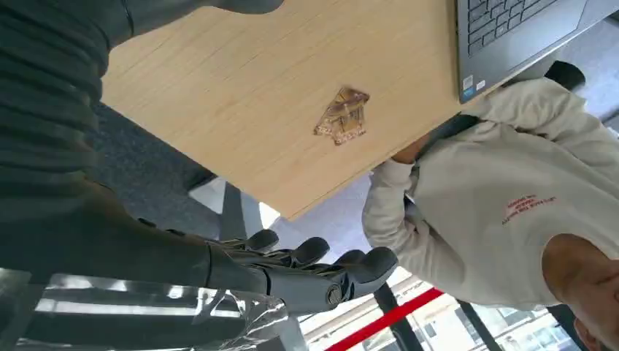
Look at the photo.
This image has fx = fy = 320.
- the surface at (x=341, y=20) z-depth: 350 mm
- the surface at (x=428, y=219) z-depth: 791 mm
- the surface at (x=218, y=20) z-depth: 301 mm
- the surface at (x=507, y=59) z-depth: 488 mm
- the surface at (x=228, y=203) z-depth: 1516 mm
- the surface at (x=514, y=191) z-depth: 689 mm
